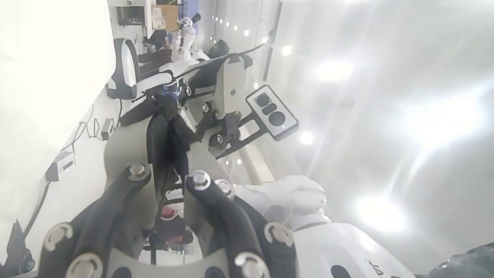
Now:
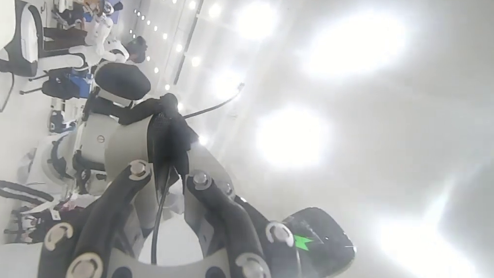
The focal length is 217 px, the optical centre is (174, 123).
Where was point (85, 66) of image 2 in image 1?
[173, 81]
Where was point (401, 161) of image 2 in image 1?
out of view
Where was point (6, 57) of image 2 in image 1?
[114, 86]
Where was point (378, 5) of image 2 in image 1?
out of view
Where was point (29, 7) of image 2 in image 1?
[125, 41]
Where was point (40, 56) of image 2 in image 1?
[138, 80]
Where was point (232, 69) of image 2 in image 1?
[337, 48]
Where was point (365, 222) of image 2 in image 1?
out of view
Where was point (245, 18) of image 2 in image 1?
out of view
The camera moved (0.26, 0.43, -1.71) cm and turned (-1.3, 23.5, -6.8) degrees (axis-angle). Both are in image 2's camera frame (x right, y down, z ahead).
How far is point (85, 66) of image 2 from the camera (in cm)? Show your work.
In image 1: (173, 81)
Lens distortion: small
Without the rotation = (173, 81) rotated by (1.3, -23.5, 6.8) degrees = (85, 66)
Shift in x = 85 - 85 = 0 px, too small to triangulate
Depth ~ 260.0 cm
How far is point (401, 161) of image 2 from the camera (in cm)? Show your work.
In image 1: out of view, so can't triangulate
Depth ~ 308.7 cm
